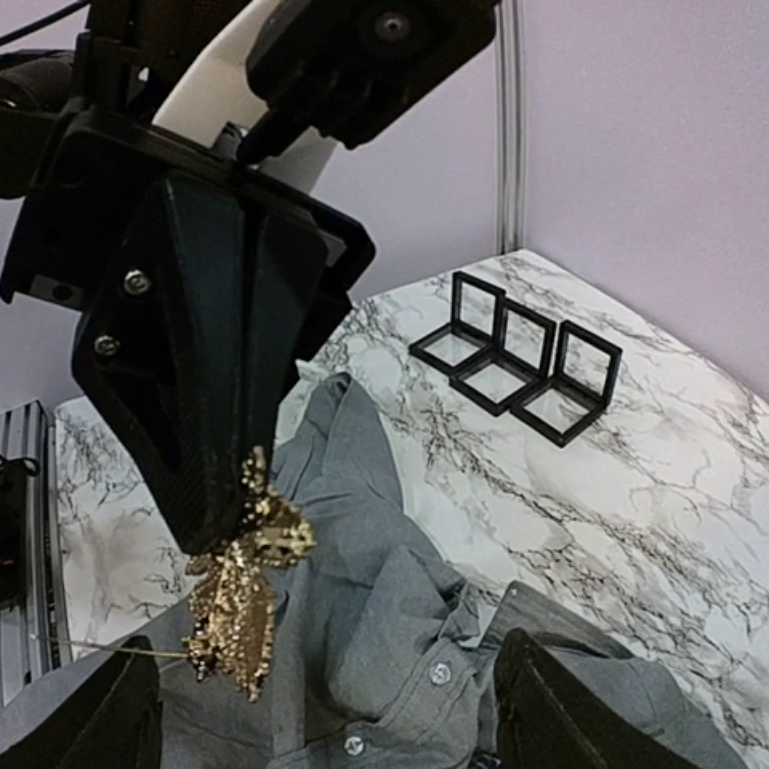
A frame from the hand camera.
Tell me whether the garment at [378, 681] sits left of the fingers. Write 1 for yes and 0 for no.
0
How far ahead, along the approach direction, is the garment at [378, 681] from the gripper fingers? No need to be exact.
11 centimeters
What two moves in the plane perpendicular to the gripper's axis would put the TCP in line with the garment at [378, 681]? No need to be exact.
right: 3 centimeters; down: 17 centimeters
